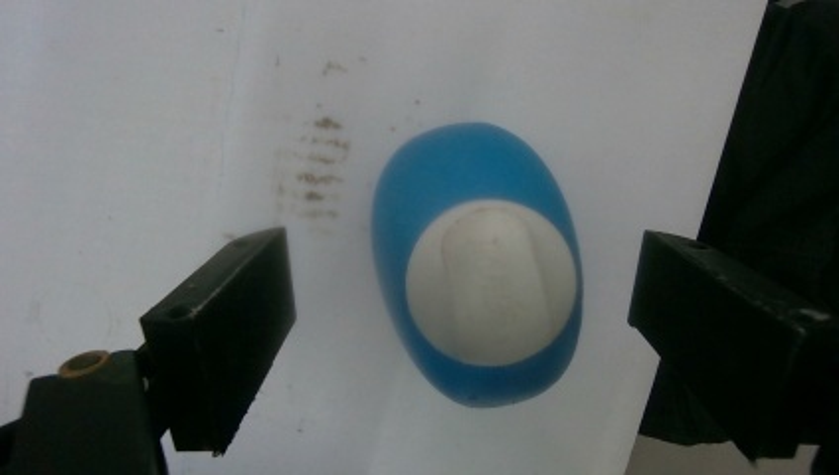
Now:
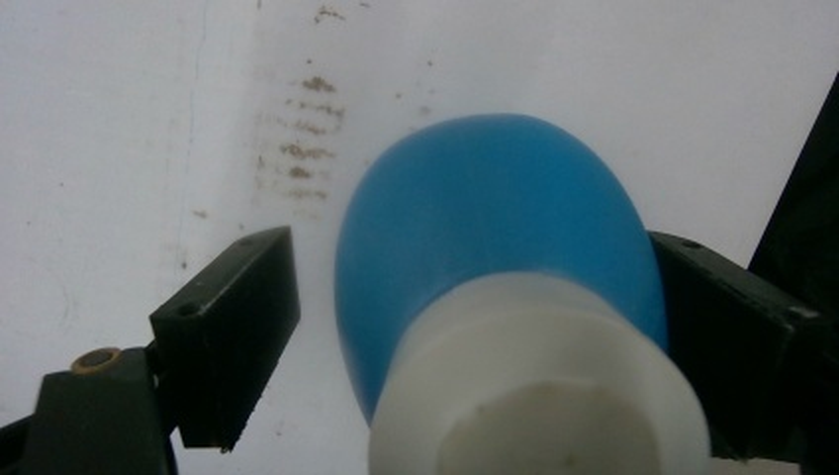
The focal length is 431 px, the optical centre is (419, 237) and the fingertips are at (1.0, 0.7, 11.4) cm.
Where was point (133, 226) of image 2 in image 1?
[171, 250]
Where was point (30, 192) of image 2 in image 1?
[82, 227]
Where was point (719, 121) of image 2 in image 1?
[654, 132]
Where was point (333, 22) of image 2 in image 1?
[337, 74]
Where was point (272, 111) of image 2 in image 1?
[289, 147]
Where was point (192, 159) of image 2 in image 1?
[223, 190]
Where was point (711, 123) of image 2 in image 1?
[648, 134]
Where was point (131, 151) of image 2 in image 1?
[170, 186]
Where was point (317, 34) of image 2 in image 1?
[325, 84]
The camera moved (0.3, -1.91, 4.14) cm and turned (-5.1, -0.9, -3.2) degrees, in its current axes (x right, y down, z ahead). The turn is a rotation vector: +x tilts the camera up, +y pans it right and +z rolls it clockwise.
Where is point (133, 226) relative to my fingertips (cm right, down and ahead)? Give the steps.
Match in image 1: (171, 250)
Lens distortion: small
Without the rotation = (171, 250) rotated by (5.1, 0.9, 3.2) degrees = (180, 198)
Disparity in x = 180 - 133 = 47 px
Pixels from centre = 180 - 419 = -239 px
Depth = (focal length × move right - pixels from centre × move ahead) / disparity = (431 × 0.3 - (-239) × 4.14) / 47 = (129.3 - (-989.46)) / 47 = 1118.76 / 47 = 23.8 cm
Right of the camera ≈ -16.0 cm
Down from the camera ≈ -0.6 cm
Offset = (right, down, depth) - fingertips = (-16.0, -0.6, 23.8) - (1.0, 0.7, 11.4) = (-17.0, -1.3, 12.4) cm
Between the fingers? no
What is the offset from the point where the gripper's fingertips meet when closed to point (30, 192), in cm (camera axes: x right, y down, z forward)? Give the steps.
Match in image 1: (82, 227)
Lens distortion: small
Without the rotation = (82, 227) rotated by (5.1, 0.9, 3.2) degrees = (92, 170)
Disparity in x = 92 - 30 = 62 px
Pixels from centre = 92 - 419 = -327 px
Depth = (focal length × move right - pixels from centre × move ahead) / disparity = (431 × 0.3 - (-327) × 4.14) / 62 = (129.3 - (-1353.78)) / 62 = 1483.08 / 62 = 23.9 cm
Right of the camera ≈ -21.8 cm
Down from the camera ≈ -2.5 cm
Offset = (right, down, depth) - fingertips = (-21.8, -2.5, 23.9) - (1.0, 0.7, 11.4) = (-22.8, -3.2, 12.5) cm
Between the fingers? no
